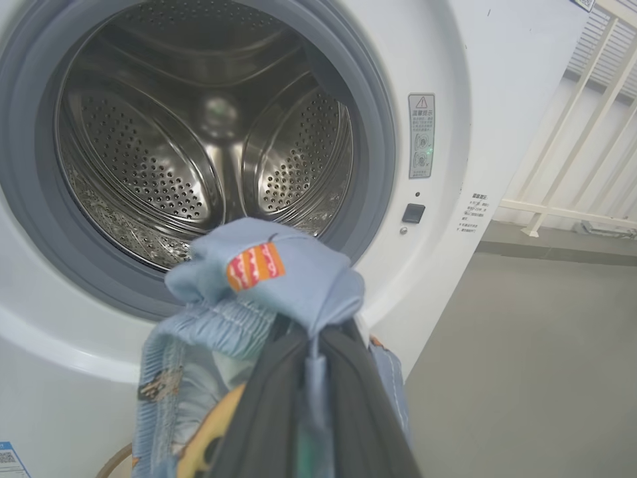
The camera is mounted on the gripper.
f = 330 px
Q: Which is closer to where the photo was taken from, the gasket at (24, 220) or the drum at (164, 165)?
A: the gasket
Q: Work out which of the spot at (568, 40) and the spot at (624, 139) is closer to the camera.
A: the spot at (568, 40)
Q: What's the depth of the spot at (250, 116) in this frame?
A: 56.9cm
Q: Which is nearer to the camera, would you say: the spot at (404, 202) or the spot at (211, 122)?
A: the spot at (404, 202)
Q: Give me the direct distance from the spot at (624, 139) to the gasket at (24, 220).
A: 180.8cm
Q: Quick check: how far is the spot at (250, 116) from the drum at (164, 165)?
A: 18.9cm
